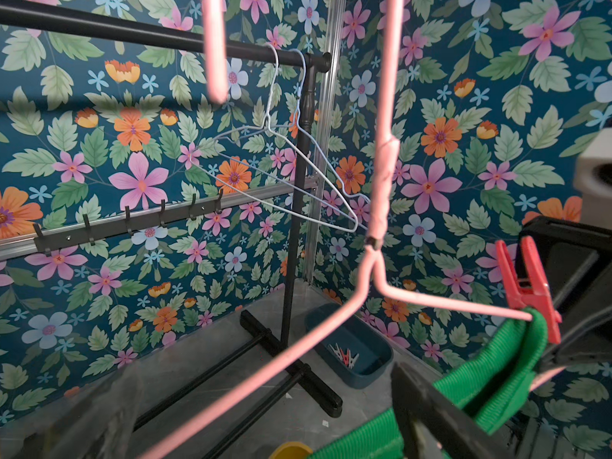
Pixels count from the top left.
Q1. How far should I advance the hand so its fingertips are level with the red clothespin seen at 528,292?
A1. 7.1 cm or so.

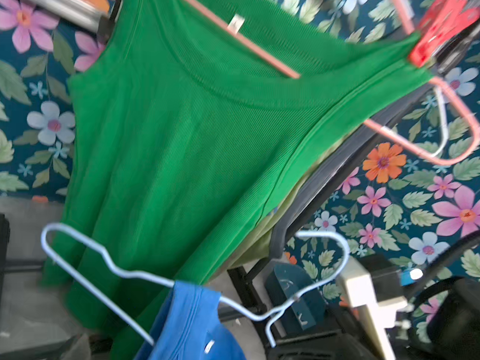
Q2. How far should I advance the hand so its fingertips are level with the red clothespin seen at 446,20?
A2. 16.0 cm or so.

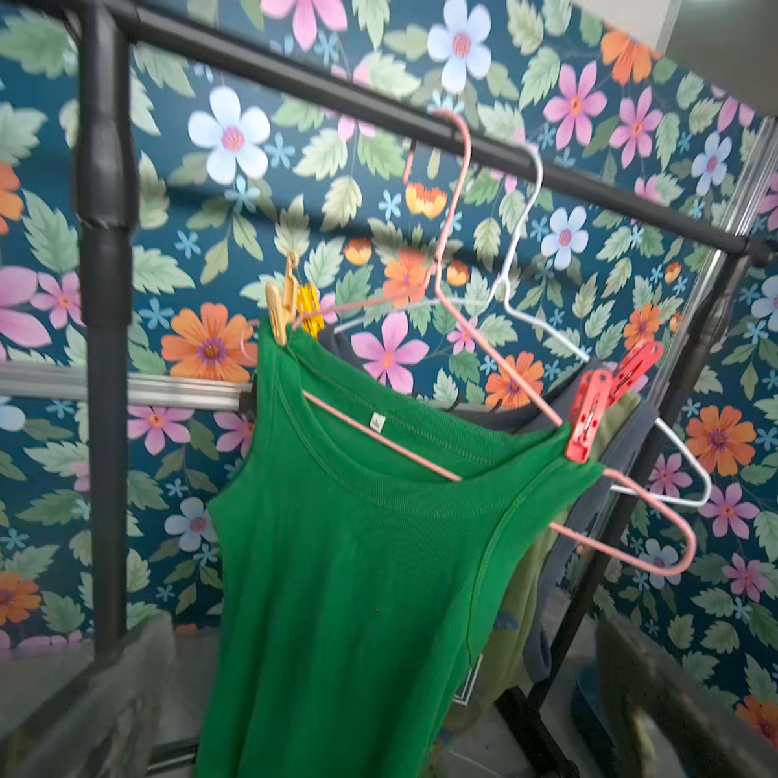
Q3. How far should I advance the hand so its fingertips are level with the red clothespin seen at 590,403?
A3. 17.4 cm or so.

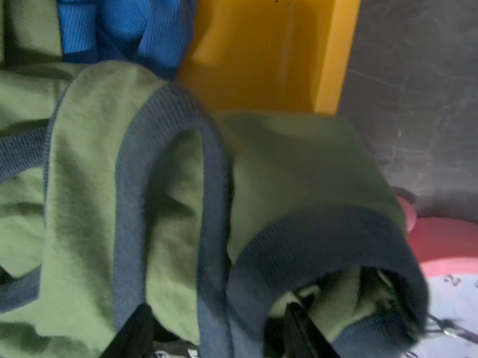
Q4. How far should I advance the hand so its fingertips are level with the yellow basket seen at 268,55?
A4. 10.8 cm or so.

